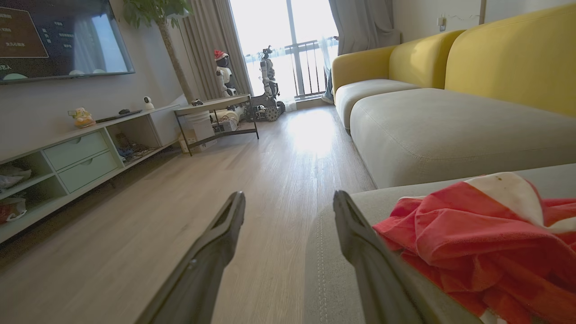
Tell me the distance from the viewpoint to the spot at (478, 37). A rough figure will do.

105 centimetres

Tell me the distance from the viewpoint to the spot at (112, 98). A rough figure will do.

197 centimetres

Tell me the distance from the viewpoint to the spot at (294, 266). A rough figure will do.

74 centimetres

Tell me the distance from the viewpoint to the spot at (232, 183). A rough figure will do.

143 centimetres

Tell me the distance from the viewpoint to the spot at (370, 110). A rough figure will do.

114 centimetres

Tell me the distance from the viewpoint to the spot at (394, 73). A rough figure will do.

214 centimetres

